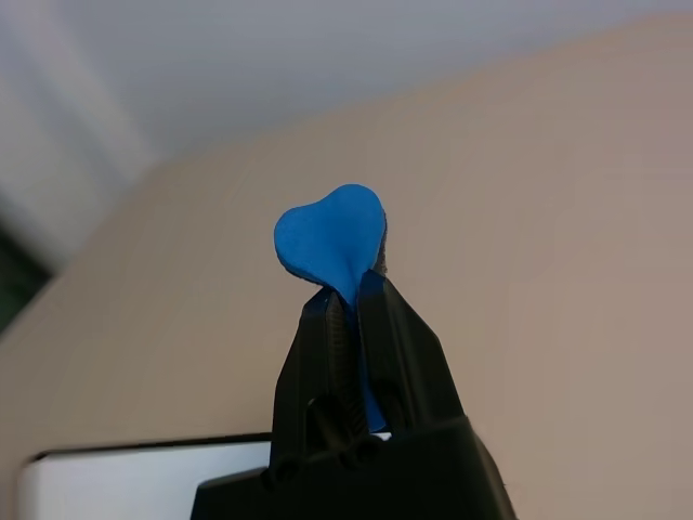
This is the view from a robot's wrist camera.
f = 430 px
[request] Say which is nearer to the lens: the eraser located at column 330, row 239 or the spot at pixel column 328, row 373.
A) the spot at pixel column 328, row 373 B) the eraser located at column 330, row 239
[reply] A) the spot at pixel column 328, row 373
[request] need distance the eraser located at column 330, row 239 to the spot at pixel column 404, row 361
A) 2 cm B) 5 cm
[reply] B) 5 cm
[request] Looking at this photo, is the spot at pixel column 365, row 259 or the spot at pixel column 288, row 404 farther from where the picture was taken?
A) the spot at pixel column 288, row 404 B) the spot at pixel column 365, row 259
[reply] B) the spot at pixel column 365, row 259
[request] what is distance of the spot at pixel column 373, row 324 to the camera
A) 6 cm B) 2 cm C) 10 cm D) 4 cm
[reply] C) 10 cm
